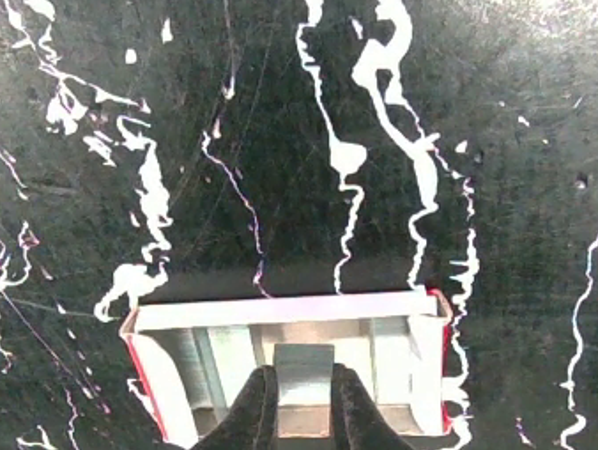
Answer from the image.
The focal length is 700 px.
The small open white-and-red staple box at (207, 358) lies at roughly 166 mm from the camera.
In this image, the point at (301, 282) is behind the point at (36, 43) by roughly 27 mm.
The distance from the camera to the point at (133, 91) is 130 mm.
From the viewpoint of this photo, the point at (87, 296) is 160 mm away.
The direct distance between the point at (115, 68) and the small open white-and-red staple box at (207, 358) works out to 72 mm.
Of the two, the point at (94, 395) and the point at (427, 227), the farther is the point at (94, 395).
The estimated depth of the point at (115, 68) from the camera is 128 mm.
